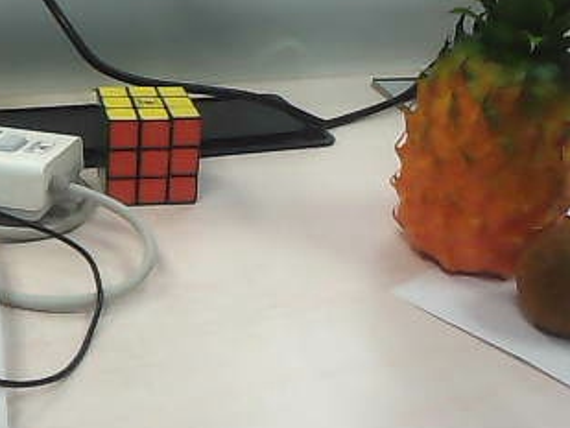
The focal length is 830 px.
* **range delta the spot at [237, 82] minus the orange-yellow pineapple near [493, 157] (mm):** 313
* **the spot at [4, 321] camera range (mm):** 391
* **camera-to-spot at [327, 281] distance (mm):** 460
